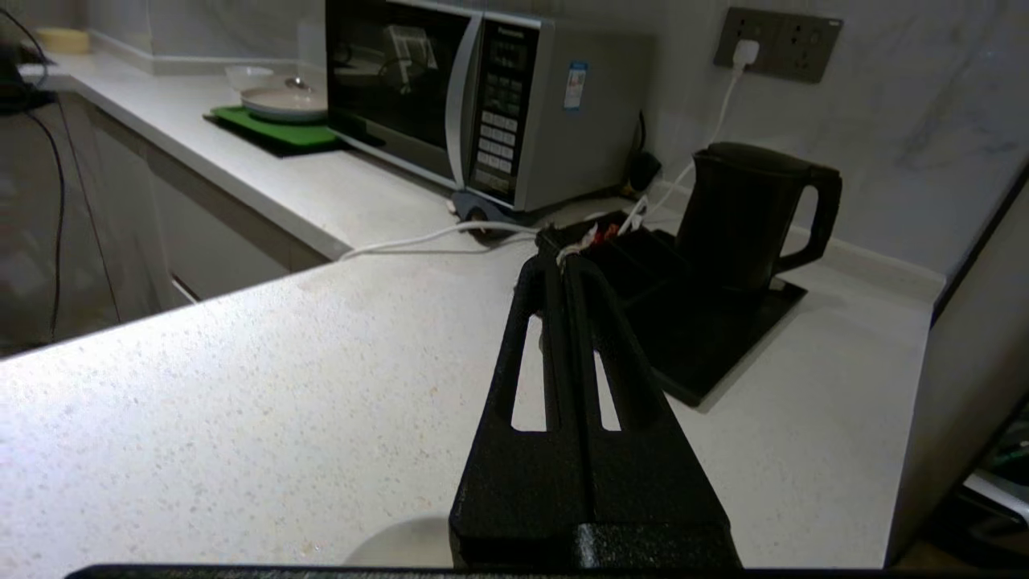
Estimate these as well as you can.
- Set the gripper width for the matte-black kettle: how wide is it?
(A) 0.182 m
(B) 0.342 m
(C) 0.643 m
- A
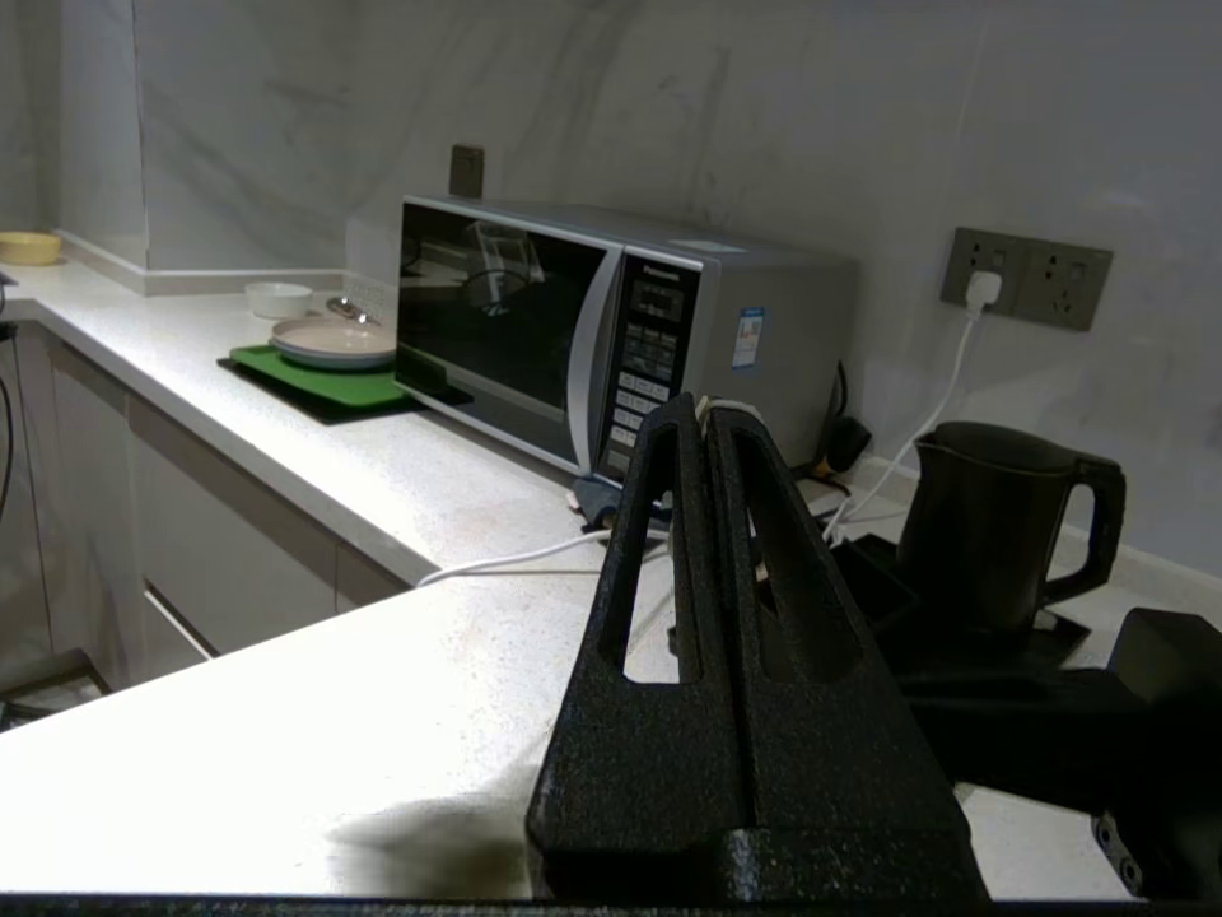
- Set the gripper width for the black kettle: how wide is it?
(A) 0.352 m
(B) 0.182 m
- B
